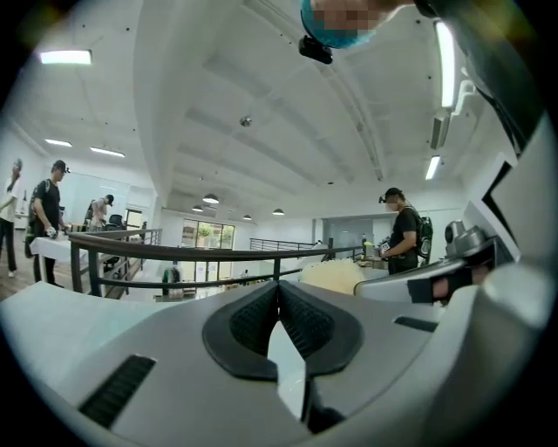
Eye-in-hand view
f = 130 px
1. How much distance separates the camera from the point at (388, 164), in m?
Roughly 3.17 meters.
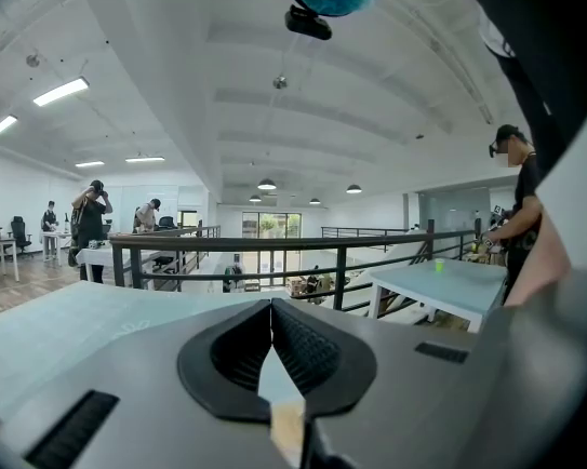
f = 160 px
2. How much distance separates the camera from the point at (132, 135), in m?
Roughly 2.58 meters.
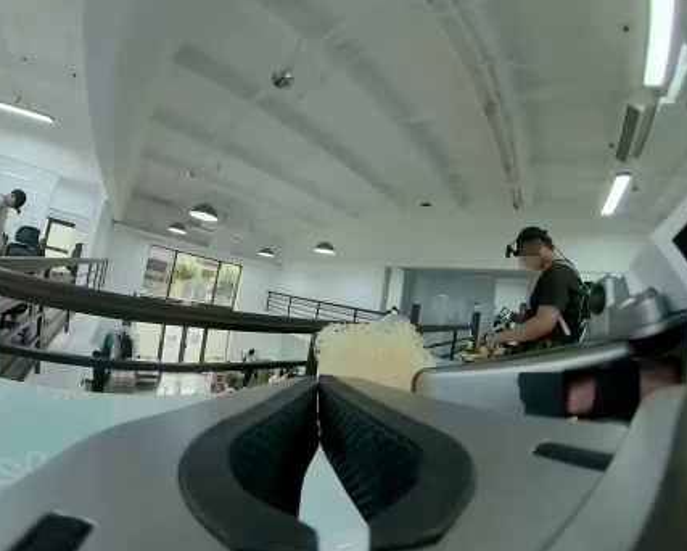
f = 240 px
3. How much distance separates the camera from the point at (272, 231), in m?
Roughly 6.53 meters.
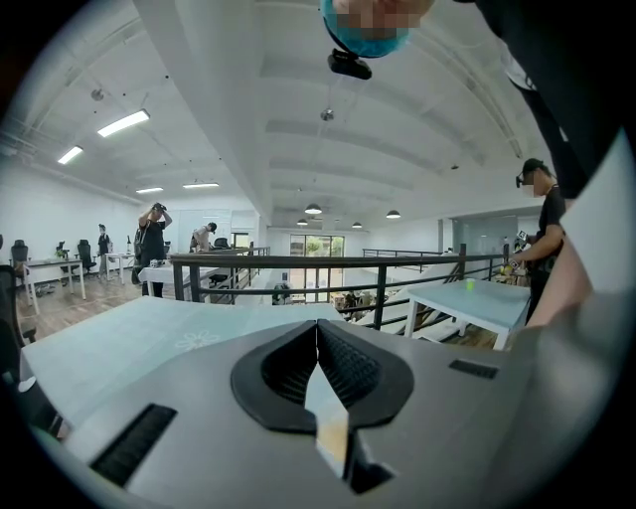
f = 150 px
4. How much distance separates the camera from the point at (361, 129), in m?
Roughly 2.70 meters.
